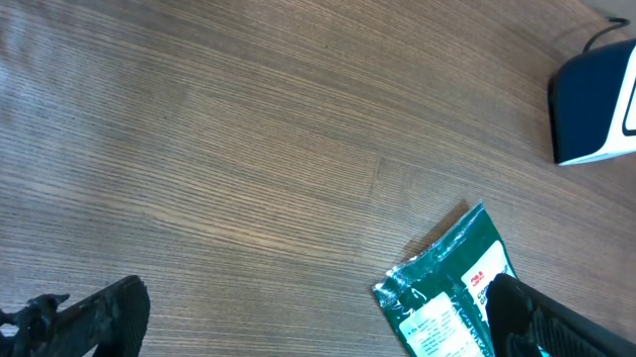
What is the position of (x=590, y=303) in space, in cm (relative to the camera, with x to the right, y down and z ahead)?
(31.8, 14.6, 37.6)

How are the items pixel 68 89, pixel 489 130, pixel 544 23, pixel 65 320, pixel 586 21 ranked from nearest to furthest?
pixel 65 320, pixel 68 89, pixel 489 130, pixel 544 23, pixel 586 21

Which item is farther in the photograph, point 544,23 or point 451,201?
point 544,23

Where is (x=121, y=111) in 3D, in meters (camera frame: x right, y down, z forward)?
(-0.134, -0.045, 0.223)

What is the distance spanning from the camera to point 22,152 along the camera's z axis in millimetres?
202

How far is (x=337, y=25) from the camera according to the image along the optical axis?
28.6 centimetres

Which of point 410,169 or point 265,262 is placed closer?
point 265,262

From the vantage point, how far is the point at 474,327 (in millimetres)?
294

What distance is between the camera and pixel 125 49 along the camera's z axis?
0.227m

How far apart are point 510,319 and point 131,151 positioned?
232mm

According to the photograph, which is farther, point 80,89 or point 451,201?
point 451,201

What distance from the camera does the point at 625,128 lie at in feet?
1.030

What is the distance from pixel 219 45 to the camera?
0.818 ft

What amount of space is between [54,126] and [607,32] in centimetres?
61.1

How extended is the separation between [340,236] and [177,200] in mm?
128

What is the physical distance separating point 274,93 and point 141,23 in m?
0.105

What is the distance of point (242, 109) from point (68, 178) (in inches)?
4.81

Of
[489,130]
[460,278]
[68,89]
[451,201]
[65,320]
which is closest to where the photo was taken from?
[65,320]

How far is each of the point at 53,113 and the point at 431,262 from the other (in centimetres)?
30.6

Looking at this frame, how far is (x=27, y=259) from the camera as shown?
7.86 inches

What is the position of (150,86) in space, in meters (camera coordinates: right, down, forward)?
(-0.118, -0.065, 0.230)

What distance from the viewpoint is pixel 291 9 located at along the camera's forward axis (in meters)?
0.272

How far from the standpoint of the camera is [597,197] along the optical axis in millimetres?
395
